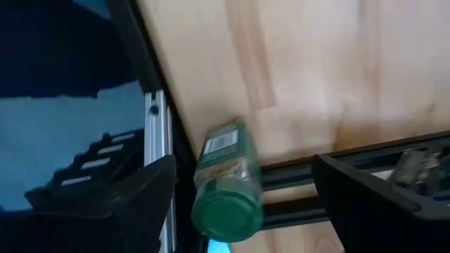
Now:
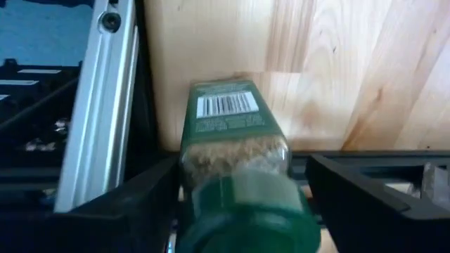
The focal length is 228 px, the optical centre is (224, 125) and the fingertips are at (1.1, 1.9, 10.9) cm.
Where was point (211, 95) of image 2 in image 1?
[214, 138]
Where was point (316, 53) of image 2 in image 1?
[282, 92]
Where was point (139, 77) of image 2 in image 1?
[176, 136]
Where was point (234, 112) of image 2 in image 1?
[224, 146]
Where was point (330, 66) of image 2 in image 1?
[296, 97]
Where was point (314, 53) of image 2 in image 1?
[281, 93]
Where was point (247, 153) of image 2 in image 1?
[223, 169]
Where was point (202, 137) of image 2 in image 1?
[204, 164]
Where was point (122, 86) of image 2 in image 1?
[165, 145]
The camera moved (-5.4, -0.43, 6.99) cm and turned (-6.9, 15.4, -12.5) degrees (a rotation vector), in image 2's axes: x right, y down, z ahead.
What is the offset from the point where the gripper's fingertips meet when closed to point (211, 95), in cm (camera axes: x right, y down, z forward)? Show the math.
Match in image 1: (214, 138)
Lens distortion: small
Without the rotation = (214, 138) rotated by (6.9, -15.4, 12.5) degrees = (151, 101)
Shift in x = 151 - 211 = -60 px
Pixels from centre = 151 - 224 = -73 px
Depth = (focal length · move right - pixels from centre · move ahead) / shift = (228 · (-5.4) - (-73) · 6.99) / (-60) = (-1231.2 - (-510.27)) / (-60) = -720.93 / (-60) = 12.0 cm
Right of the camera = (x - centre x) · depth / focal length = (211 - 224) · 12.0 / 228 = -0.7 cm
Down from the camera = (y - centre y) · depth / focal length = (95 - 125) · 12.0 / 228 = -1.6 cm
From the fingertips = (right, down, depth) - fingertips = (-0.7, -1.6, 12.0) - (1.1, 1.9, 10.9) = (-1.8, -3.5, 1.1) cm
Would the fingertips close on that exact spot? no
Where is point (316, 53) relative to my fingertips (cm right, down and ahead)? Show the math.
Match in image 1: (282, 92)
Lens distortion: small
Without the rotation = (282, 92) rotated by (6.9, -15.4, 12.5) degrees = (229, 72)
Shift in x = 229 - 316 = -87 px
Pixels from centre = 229 - 224 = 5 px
Depth = (focal length · move right - pixels from centre · move ahead) / shift = (228 · (-5.4) - 5 · 6.99) / (-87) = (-1231.2 - 34.95) / (-87) = -1266.15 / (-87) = 14.6 cm
Right of the camera = (x - centre x) · depth / focal length = (316 - 224) · 14.6 / 228 = 5.9 cm
Down from the camera = (y - centre y) · depth / focal length = (53 - 125) · 14.6 / 228 = -4.6 cm
From the fingertips = (right, down, depth) - fingertips = (5.9, -4.6, 14.6) - (1.1, 1.9, 10.9) = (4.8, -6.5, 3.7) cm
Would the fingertips close on that exact spot? no
